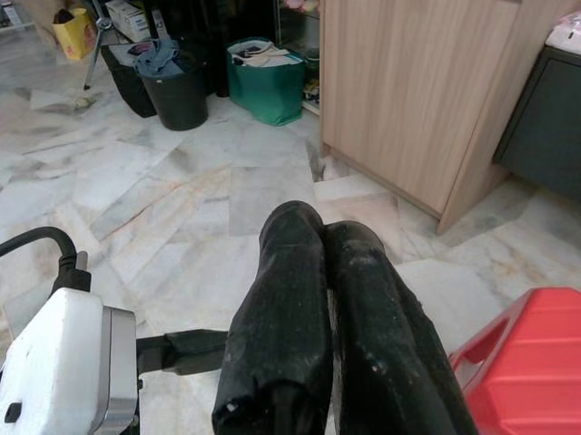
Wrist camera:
nearer the camera, the surface at (516, 220) or the surface at (123, 323) ... the surface at (123, 323)
farther object (the surface at (25, 391) | the surface at (219, 272)) ... the surface at (219, 272)
real distance the surface at (120, 281) to the surface at (252, 198) ... 529 mm
depth to the surface at (452, 176) ... 1041 mm
the surface at (120, 281) distance to camera ... 1164 mm
Euclidean distance the surface at (219, 272) to the surface at (123, 323) ... 1048 mm
